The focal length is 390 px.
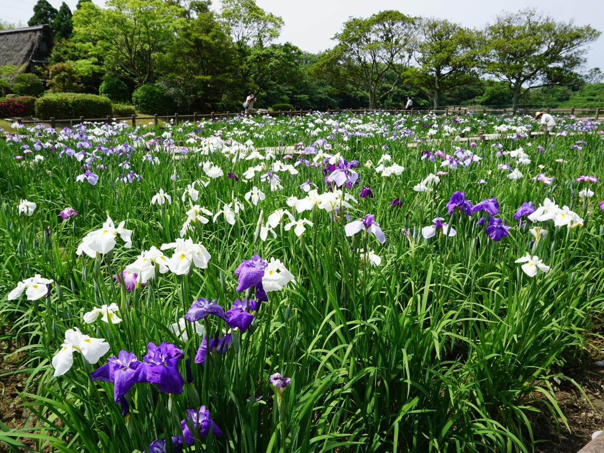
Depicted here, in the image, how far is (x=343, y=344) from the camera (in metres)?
1.82

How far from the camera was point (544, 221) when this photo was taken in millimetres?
2493

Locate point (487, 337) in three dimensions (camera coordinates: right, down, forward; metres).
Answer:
(1.03, 0.62, 2.17)

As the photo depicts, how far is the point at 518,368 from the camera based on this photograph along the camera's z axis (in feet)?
6.87

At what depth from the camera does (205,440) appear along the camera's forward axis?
1303 mm

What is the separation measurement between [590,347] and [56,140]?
813 centimetres

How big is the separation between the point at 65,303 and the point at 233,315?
5.58 ft

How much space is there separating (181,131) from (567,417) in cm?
1028

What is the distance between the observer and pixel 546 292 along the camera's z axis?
7.32 feet

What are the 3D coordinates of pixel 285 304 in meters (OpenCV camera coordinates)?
(-0.09, 0.44, 2.19)

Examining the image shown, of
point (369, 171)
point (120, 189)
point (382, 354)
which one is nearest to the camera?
point (382, 354)

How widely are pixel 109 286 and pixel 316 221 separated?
1.51m

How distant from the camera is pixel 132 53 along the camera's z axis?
30.4 meters

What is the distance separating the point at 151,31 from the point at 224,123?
21366mm

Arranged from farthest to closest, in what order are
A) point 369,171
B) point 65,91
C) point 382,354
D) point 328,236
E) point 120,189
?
point 65,91
point 369,171
point 120,189
point 328,236
point 382,354

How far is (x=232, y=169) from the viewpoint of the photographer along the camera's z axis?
15.3 feet

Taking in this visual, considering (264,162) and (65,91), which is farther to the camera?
(65,91)

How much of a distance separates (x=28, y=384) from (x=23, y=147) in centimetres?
574

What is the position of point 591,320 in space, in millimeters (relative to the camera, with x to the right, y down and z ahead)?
(2168, 709, 2941)

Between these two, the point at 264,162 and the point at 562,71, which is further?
the point at 562,71

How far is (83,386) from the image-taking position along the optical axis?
1550mm

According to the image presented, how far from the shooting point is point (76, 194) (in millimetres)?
4225

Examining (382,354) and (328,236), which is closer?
(382,354)
